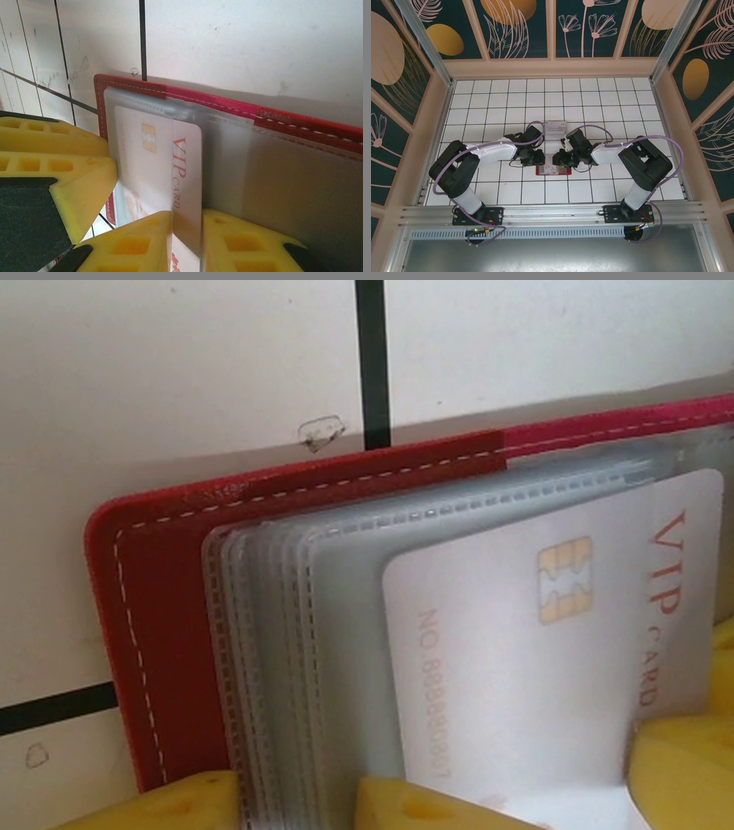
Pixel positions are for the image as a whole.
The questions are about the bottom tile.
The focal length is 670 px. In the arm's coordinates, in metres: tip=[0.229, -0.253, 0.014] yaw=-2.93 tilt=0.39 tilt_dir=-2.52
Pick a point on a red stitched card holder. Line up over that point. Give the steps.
Red stitched card holder: pixel (158, 660)
Spot straight below the gripper: (299, 805)
Offset right in the picture ≈ -0.017 m
Offset up in the picture ≈ 0.024 m
Picture right, in the arm's axes = (cos(yaw), sin(yaw)) = (cos(-2.93), sin(-2.93)) = (-0.978, -0.210)
Picture up, in the arm's axes = (-sin(yaw), cos(yaw)) = (0.210, -0.978)
Move = offset right * picture right + offset up * picture up = -0.017 * (-0.978, -0.210) + 0.024 * (0.210, -0.978) = (0.022, -0.020) m
Goal = tip + move = (0.229, -0.253) + (0.022, -0.020) = (0.251, -0.273) m
Distance to move = sqrt(0.022^2 + (-0.020)^2) = 0.030 m
Lined up already (within 0.02 m)? 0.030 >= 0.02, so no
